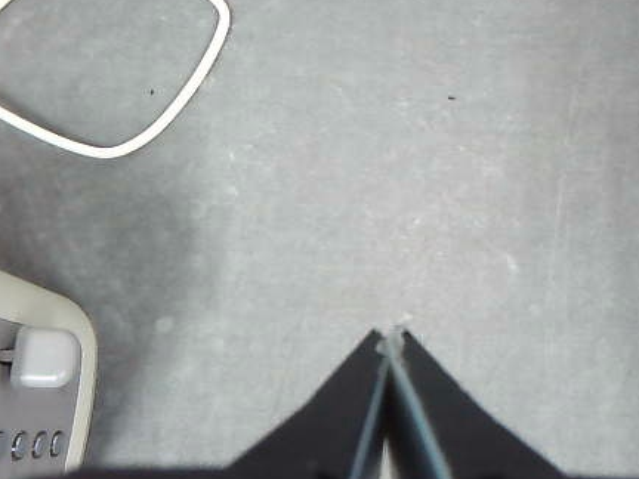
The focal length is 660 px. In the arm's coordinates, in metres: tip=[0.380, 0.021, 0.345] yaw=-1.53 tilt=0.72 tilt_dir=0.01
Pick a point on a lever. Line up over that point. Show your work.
Lever: at (40, 357)
Spot straight below the gripper: (382, 423)
Offset right in the image ≈ -0.160 m
Offset up in the image ≈ 0.022 m
Image right, in the arm's axes = (cos(yaw), sin(yaw)) = (cos(-1.53), sin(-1.53)) = (0.041, -0.999)
Image up, in the arm's axes = (-sin(yaw), cos(yaw)) = (0.999, 0.041)
Move = offset right × image right + offset up × image up = -0.160 × (0.041, -0.999) + 0.022 × (0.999, 0.041) = (0.015, 0.161) m
New position = tip + move = (0.380, 0.021) + (0.015, 0.161) = (0.395, 0.182) m
Distance to move = √(0.015² + 0.161²) = 0.162 m
Lined up to begin with (within 0.02 m)? 0.162 ≥ 0.02, so no
